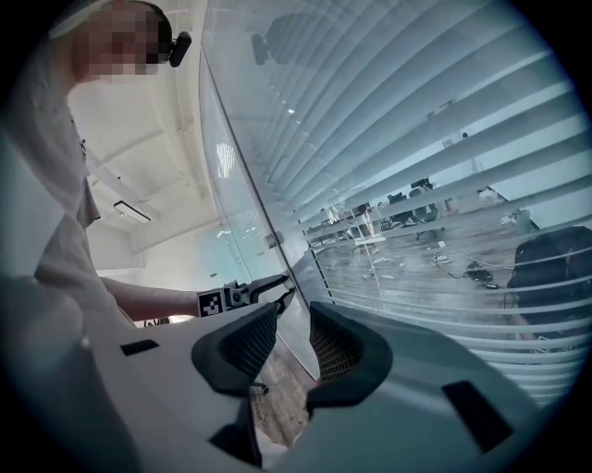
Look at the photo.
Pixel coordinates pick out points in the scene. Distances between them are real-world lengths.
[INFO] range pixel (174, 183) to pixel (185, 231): 5 feet
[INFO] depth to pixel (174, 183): 9 feet
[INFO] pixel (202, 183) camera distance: 11 feet
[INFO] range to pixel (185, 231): 12 feet
